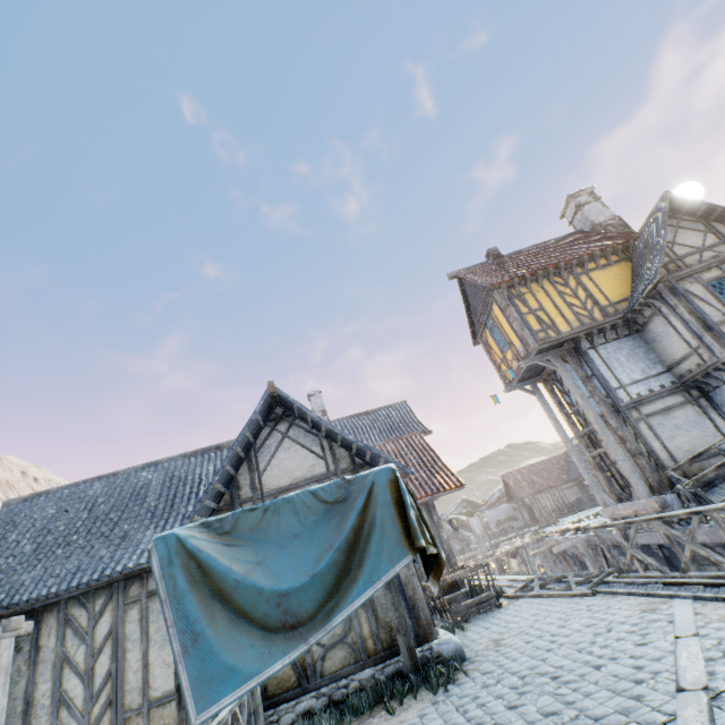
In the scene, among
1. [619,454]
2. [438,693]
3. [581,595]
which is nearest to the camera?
[438,693]

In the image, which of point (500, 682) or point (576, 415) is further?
point (576, 415)

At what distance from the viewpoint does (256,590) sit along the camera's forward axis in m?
4.09

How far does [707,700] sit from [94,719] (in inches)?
362

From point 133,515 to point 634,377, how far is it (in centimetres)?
1666

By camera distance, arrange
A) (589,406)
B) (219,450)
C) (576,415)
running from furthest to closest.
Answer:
1. (576,415)
2. (589,406)
3. (219,450)

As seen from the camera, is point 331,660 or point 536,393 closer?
point 331,660

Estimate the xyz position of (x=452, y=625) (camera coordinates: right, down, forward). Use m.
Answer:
(2.24, 6.54, 9.00)

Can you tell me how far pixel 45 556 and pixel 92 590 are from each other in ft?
5.14

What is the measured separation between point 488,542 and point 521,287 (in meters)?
30.8

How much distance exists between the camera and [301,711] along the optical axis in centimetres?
614

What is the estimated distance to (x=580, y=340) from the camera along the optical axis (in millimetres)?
14008

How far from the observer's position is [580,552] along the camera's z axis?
16.2m

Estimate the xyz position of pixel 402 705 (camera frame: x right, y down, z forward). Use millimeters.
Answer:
(632, 5388, 5699)

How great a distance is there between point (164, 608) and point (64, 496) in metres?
8.46

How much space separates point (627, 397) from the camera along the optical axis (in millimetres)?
13117

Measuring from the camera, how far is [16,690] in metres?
6.62

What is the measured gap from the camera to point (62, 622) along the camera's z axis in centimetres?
712

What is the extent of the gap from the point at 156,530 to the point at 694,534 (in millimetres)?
10418

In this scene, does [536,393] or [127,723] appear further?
[536,393]

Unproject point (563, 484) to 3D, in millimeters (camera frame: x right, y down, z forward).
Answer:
(21442, 12986, 38656)

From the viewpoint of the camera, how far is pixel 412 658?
6.37 meters

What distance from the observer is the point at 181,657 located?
382 cm
